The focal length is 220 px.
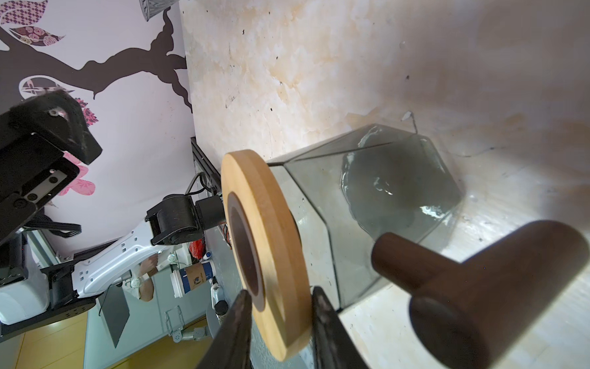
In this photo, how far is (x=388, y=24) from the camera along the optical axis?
0.14m

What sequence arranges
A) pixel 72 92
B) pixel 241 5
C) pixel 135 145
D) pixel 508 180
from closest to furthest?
pixel 508 180
pixel 241 5
pixel 72 92
pixel 135 145

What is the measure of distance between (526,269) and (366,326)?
0.19 m

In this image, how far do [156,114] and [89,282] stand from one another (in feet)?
1.36

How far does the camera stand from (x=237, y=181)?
0.325 feet

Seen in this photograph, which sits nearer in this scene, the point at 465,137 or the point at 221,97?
the point at 465,137

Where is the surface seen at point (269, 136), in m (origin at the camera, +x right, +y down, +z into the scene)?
(-0.035, -0.060, 0.290)

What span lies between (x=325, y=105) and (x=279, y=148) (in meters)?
0.09

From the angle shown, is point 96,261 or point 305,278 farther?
point 96,261

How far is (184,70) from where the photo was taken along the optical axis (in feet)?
1.96

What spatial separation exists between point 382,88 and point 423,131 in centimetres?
3.8

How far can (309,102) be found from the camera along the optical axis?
21.3 cm

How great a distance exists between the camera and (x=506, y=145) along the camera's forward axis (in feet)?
0.37

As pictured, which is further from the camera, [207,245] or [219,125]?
[207,245]

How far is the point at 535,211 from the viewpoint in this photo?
0.367 feet

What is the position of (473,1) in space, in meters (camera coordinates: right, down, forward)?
(0.084, -0.081, 0.108)

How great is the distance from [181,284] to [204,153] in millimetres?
456

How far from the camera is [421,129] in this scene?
0.460ft

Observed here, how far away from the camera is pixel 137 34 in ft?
1.65

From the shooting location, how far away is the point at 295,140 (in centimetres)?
24.7

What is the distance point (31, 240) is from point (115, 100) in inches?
15.65

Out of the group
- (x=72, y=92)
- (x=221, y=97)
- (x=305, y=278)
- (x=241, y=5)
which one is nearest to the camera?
(x=305, y=278)

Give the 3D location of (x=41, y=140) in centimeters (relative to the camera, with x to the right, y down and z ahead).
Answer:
(-23.6, -3.8, 18.7)
